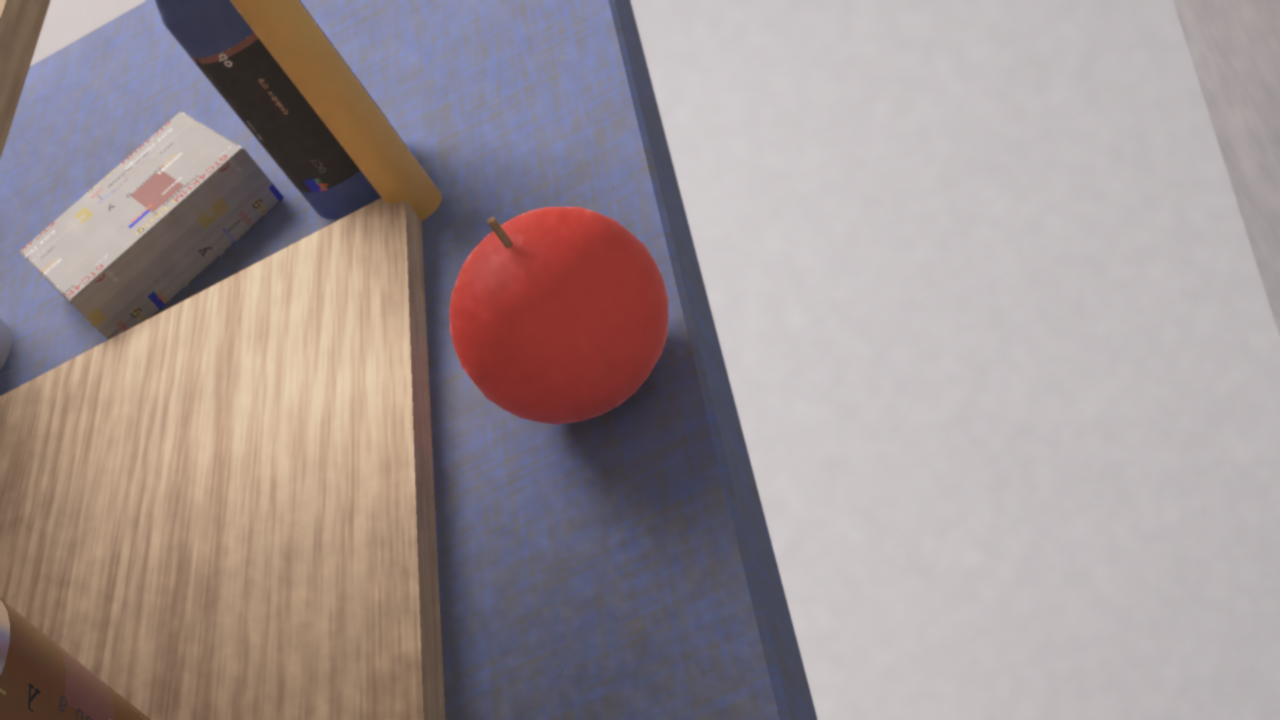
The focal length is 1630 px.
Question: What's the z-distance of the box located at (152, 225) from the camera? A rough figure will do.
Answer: I'd say 64 cm.

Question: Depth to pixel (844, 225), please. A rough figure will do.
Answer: Around 197 cm.

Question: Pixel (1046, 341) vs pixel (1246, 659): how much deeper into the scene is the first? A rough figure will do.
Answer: 34 cm, approximately.

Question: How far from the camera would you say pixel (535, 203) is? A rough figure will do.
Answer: Roughly 58 cm.

